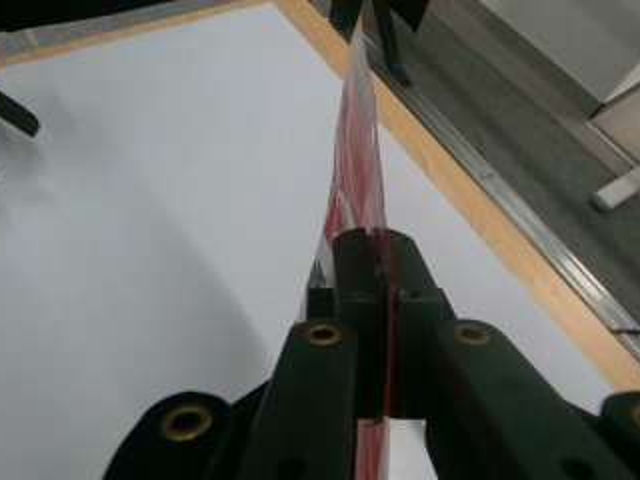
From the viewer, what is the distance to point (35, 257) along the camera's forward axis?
0.374m

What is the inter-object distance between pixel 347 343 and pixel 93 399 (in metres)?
0.329

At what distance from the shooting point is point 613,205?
1316 mm

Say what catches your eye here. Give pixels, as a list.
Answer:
- packet [357,191]

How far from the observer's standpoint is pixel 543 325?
0.409 metres

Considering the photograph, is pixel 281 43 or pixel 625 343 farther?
pixel 625 343

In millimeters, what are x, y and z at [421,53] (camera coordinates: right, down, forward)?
(374, -691, 1589)

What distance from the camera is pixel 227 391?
343mm

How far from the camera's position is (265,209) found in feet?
1.393

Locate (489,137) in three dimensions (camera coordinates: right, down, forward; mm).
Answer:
(565, -344, 1433)

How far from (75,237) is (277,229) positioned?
177 millimetres

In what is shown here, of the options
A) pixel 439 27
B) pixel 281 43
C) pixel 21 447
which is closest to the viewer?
pixel 21 447

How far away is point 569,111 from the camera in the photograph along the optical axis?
1544 millimetres

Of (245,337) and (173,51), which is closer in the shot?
(245,337)

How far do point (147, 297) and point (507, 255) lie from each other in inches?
14.10

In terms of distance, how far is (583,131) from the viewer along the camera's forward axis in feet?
4.950

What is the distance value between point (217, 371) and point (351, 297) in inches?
11.65

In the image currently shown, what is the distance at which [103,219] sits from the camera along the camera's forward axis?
1.308 ft
